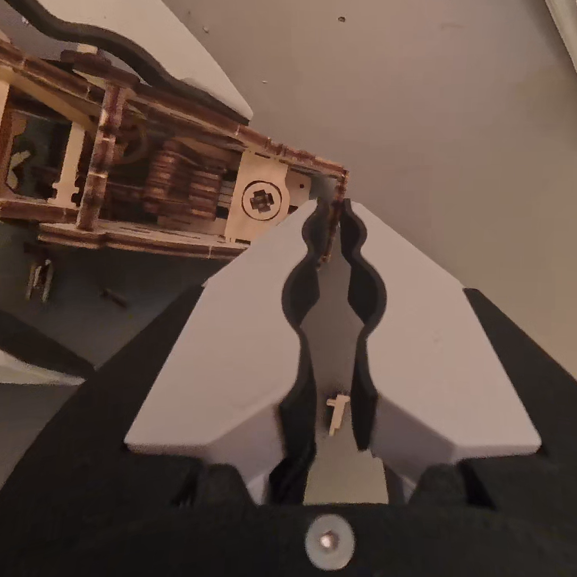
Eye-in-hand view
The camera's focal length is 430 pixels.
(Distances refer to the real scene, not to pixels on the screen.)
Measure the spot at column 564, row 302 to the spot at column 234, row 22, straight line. about 16.0 cm
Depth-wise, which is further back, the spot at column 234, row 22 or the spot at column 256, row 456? the spot at column 234, row 22
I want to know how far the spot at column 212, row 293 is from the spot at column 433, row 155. about 10.1 cm
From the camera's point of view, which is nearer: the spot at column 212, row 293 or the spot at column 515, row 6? the spot at column 212, row 293
